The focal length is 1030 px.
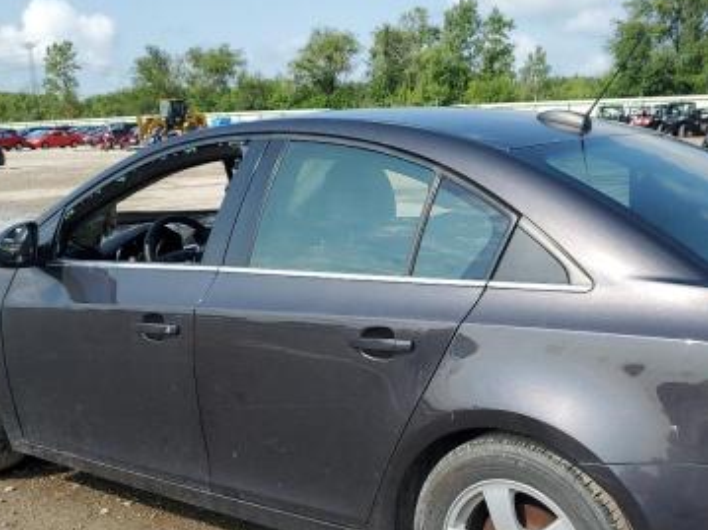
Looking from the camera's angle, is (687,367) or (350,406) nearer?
(687,367)

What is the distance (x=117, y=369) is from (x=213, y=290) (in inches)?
22.7

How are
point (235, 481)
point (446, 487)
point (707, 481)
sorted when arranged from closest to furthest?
point (707, 481) < point (446, 487) < point (235, 481)

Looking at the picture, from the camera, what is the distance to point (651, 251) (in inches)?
109

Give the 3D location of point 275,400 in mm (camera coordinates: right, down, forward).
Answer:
(-260, 449, 3391)

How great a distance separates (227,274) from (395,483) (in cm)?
98

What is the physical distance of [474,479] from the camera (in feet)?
9.59

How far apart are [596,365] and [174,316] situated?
1.61 metres

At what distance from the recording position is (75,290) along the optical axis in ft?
13.5

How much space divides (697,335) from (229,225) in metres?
1.78

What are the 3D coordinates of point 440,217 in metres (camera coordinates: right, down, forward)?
(0.27, -0.14, 3.17)

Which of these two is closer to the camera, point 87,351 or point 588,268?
point 588,268

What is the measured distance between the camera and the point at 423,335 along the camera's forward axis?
3019 mm

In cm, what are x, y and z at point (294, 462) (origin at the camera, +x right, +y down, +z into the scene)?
(-20, 65, 339)

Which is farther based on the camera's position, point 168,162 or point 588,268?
point 168,162

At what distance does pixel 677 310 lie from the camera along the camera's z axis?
262 cm

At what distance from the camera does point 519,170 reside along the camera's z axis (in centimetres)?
308

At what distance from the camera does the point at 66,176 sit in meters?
35.0

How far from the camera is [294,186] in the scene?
3.60 m

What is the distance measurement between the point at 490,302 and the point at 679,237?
0.57m

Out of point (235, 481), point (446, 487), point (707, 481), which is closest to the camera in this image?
point (707, 481)

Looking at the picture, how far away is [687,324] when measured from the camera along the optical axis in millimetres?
2587

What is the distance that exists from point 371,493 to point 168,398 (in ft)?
3.04
